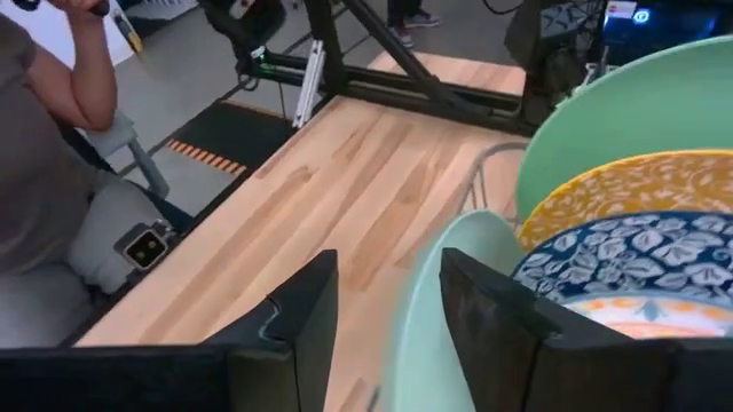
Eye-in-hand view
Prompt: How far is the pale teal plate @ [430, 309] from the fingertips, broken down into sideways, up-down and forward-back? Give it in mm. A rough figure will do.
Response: Move 25 millimetres right, 72 millimetres down and 78 millimetres forward.

